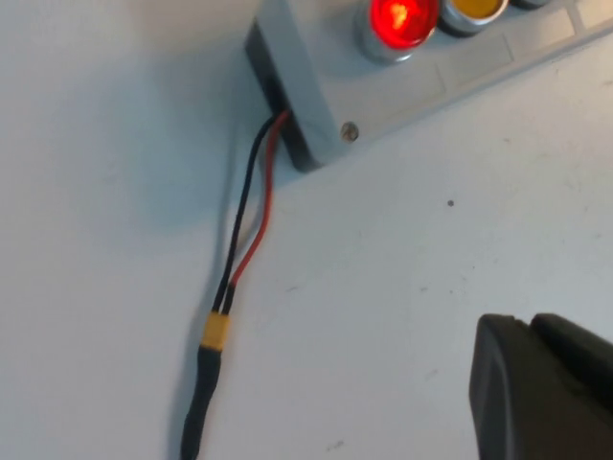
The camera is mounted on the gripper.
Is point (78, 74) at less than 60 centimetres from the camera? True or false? True.
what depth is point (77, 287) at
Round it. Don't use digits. Twenty-six centimetres.
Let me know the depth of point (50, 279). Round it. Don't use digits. Twenty-six centimetres.
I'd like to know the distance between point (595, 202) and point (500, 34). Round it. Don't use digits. Thirteen centimetres.
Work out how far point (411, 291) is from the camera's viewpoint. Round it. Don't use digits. Thirty centimetres.
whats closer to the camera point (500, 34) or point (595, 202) Point (500, 34).
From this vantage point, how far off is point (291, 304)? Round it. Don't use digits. Twenty-eight centimetres.
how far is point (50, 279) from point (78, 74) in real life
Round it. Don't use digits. Nine centimetres.
